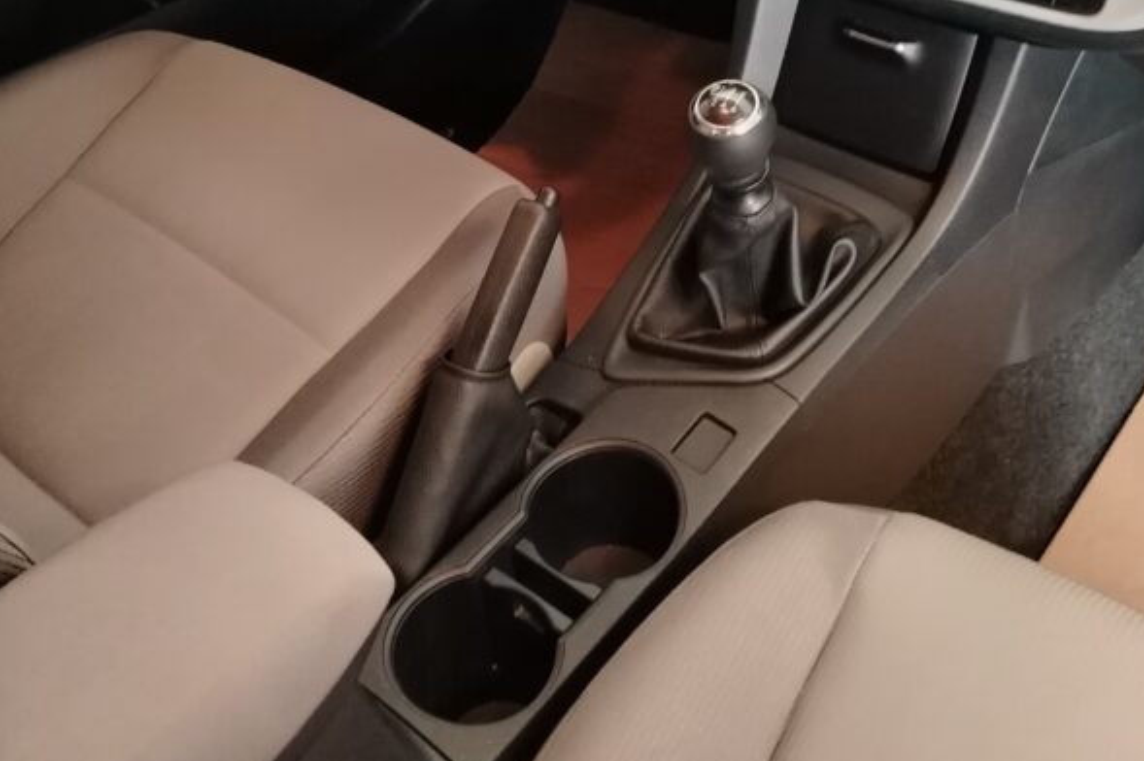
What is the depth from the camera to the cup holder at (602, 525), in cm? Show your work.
Edge pixels: (526, 516), (681, 516)
Physical size across the view: about 8.2 cm
Size in pixels = 681 - 526 = 155 px
Focal length: about 1380 px
Depth = focal length * physical size / size in pixels = 1380 * 8.2 / 155 = 73.0 cm
